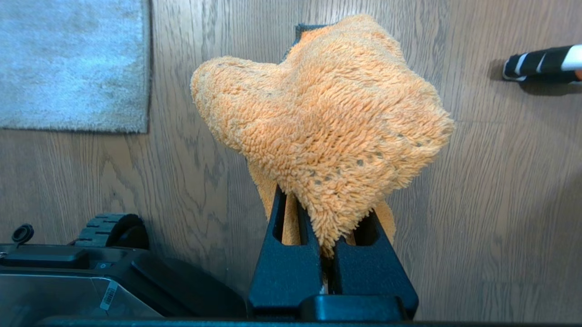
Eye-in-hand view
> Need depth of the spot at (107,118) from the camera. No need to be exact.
0.52 meters.
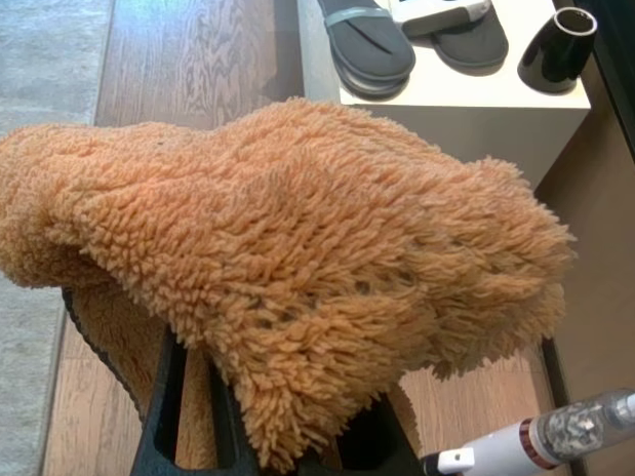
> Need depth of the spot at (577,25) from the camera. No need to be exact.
1.09 meters.
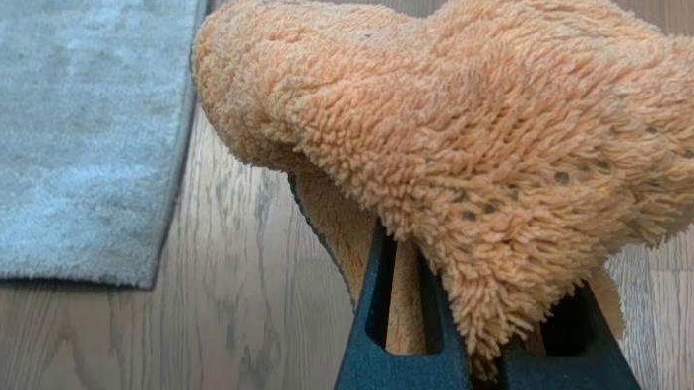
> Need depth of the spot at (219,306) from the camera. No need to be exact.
0.70 meters.
